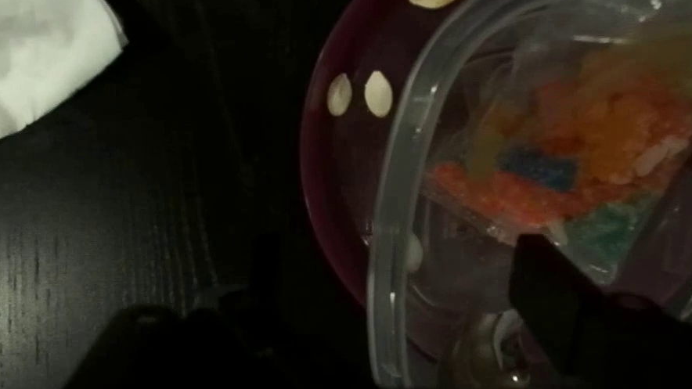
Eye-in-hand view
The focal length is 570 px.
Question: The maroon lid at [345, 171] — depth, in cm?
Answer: approx. 25.0 cm

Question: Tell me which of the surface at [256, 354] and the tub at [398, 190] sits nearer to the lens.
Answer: the surface at [256, 354]

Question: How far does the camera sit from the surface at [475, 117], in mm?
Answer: approx. 207 mm

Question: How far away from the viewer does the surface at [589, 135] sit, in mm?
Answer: approx. 198 mm

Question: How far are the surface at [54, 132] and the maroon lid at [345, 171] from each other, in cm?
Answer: approx. 12.5 cm

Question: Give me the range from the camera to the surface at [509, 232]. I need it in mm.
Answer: approx. 226 mm

